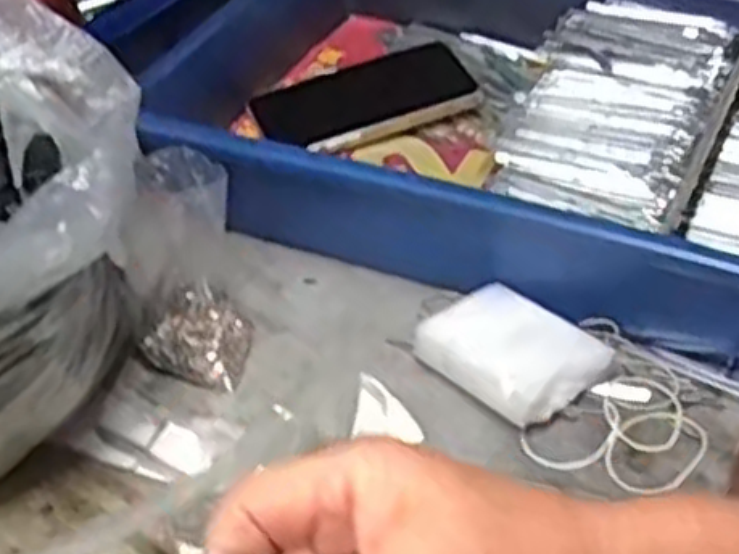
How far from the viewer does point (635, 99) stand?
0.614m

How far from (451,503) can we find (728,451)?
0.861 ft

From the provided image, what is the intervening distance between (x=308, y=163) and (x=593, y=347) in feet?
0.568

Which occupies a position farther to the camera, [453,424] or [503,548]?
[453,424]

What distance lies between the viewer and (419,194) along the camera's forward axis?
20.49 inches

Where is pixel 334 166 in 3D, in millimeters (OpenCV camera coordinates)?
(-17, -56, 532)

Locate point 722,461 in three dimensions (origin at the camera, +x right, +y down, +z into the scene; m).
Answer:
(0.168, 0.087, 0.472)

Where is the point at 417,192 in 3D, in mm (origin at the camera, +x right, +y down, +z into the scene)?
(25, -42, 521)

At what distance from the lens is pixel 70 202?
0.377 meters

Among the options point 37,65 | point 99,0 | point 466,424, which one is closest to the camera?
point 37,65

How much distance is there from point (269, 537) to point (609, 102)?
41.9cm

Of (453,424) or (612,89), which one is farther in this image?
(612,89)

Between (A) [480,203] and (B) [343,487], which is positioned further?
(A) [480,203]

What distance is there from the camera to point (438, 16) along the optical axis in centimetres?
76.4

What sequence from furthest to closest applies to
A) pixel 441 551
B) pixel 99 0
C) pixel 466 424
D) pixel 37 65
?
pixel 99 0 > pixel 466 424 > pixel 37 65 > pixel 441 551

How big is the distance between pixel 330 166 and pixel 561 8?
26.2 cm

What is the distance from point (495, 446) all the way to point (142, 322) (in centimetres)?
19.0

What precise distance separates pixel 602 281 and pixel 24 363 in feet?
0.926

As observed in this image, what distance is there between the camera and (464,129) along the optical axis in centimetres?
67.5

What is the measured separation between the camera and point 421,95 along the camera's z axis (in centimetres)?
70.8

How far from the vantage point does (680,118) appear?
59.8 centimetres

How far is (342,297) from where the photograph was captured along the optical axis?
1.878ft

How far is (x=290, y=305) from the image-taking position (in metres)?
0.572
